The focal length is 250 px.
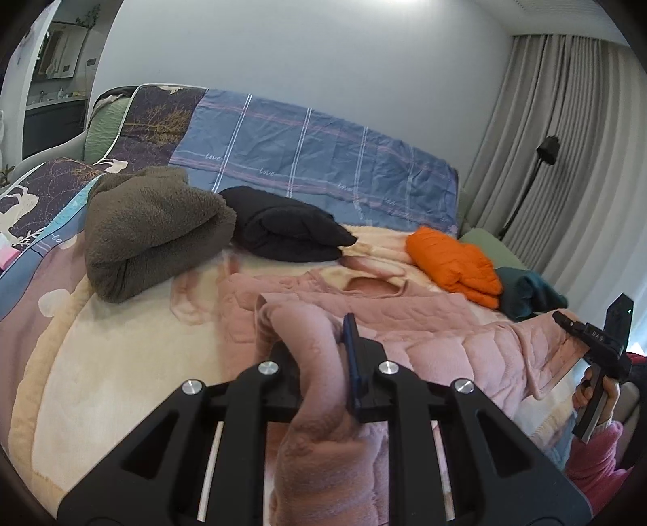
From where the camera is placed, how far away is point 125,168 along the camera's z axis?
806 millimetres

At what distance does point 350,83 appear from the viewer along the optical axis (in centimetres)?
115.2

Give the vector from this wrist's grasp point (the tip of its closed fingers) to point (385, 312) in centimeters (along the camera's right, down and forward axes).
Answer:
(9.2, 4.8, 22.2)

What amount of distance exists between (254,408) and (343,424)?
0.111 ft

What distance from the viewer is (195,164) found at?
0.901 meters

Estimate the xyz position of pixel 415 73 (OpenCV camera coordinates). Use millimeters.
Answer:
(574, -1138, 1166)

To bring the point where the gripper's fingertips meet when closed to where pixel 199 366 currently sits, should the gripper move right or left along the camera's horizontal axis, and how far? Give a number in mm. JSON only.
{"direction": "left", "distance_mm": 137}

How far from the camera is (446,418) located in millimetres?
63

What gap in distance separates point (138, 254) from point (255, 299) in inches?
7.63

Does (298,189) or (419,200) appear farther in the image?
(419,200)

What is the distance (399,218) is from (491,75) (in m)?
1.513

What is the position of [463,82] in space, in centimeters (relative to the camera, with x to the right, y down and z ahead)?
(98.3, -121.6, 121.8)

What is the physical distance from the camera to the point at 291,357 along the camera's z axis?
93mm

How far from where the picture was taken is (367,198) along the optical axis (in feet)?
3.814

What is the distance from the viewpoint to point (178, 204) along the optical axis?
1.021 ft

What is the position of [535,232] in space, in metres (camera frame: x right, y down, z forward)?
(1.205, -0.132, 1.025)

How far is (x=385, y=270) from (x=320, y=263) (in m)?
0.164

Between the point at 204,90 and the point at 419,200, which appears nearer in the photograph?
the point at 204,90

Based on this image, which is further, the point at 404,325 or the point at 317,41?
the point at 317,41

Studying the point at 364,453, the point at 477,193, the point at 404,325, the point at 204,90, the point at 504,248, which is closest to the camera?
the point at 364,453

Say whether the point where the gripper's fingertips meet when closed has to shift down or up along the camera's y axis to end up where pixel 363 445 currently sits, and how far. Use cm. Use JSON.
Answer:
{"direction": "down", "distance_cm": 3.6}

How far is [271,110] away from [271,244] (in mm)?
925

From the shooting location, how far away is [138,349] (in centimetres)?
22.1

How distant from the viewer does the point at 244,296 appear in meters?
0.305

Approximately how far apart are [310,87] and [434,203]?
94.8 cm

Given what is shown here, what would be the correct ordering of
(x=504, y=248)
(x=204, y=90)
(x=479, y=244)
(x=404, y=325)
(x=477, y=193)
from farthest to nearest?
(x=477, y=193) > (x=479, y=244) > (x=504, y=248) > (x=204, y=90) > (x=404, y=325)

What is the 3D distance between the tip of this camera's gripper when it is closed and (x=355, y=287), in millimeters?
338
